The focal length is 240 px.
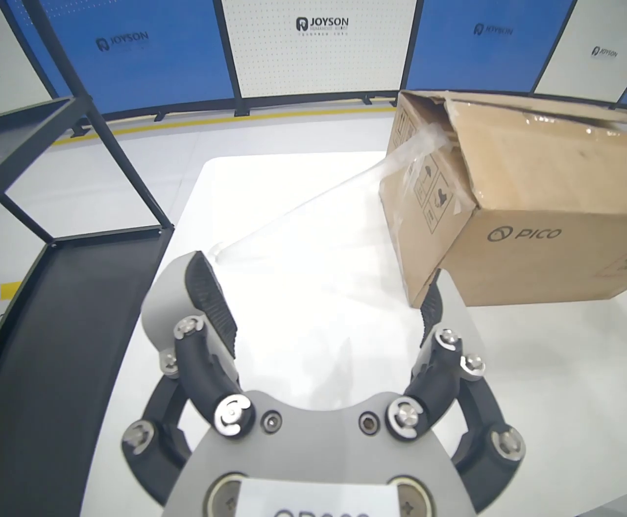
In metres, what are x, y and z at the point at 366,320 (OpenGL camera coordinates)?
(0.058, -0.077, -0.286)

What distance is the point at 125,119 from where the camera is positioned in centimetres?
205.1

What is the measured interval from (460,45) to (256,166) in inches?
98.43

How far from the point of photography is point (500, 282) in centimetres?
24.1

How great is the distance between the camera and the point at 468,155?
0.179 meters

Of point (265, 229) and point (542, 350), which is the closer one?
point (542, 350)

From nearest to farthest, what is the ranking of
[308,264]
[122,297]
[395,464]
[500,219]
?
[395,464]
[500,219]
[308,264]
[122,297]

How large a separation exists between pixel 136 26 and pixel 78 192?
4.103ft

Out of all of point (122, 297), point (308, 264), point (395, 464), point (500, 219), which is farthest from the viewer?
point (122, 297)

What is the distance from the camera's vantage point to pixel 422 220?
248 mm

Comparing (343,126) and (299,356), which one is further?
(343,126)

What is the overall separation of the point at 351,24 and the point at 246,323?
2.355 m

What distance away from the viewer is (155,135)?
1.865 m

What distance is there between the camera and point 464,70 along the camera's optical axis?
2002 mm

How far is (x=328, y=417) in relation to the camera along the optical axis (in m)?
0.058

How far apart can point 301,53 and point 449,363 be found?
2.406 metres

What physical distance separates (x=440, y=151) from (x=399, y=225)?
4.92 inches

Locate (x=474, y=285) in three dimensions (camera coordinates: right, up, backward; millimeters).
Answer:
(165, -29, -245)

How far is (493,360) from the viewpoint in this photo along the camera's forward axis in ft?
0.833

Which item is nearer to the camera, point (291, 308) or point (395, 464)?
point (395, 464)

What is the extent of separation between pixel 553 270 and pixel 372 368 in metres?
0.216

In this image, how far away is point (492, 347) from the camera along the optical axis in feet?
0.858

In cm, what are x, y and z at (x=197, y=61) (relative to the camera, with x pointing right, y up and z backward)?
(-96.5, 154.6, -174.3)
